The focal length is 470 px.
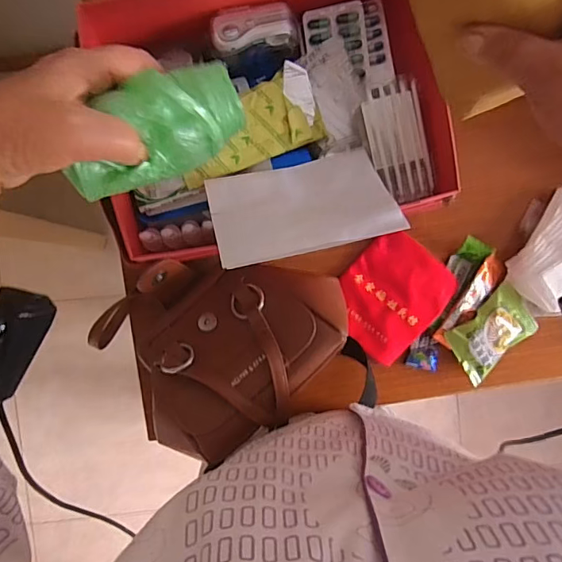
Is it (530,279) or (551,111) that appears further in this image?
(530,279)

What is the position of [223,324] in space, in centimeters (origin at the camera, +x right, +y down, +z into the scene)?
(-5.3, 4.0, 42.5)

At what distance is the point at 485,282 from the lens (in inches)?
19.61

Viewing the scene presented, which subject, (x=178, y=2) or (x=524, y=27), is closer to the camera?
(x=524, y=27)

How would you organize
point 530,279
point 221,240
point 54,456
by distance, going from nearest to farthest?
point 221,240, point 530,279, point 54,456

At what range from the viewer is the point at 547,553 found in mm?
203

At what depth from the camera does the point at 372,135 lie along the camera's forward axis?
16.43 inches

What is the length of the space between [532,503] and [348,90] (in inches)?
14.17

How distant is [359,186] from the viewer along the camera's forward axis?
403 millimetres

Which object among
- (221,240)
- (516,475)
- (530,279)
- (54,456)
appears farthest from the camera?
(54,456)

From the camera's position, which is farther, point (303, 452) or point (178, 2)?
point (178, 2)

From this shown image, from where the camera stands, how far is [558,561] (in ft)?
0.652

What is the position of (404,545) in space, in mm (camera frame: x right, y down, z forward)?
(57, 122, 218)

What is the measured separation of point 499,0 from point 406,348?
1.061 feet

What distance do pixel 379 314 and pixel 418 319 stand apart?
0.132ft

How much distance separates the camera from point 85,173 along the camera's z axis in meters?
0.272

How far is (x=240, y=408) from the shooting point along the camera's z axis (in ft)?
1.288

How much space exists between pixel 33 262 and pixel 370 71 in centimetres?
98.2

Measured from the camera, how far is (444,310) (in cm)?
49.4

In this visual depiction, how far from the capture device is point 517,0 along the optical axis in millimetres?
250

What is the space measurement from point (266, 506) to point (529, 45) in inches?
11.24

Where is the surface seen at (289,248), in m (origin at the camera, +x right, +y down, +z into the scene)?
(0.006, -0.025, 0.367)

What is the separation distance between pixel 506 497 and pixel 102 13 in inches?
17.51
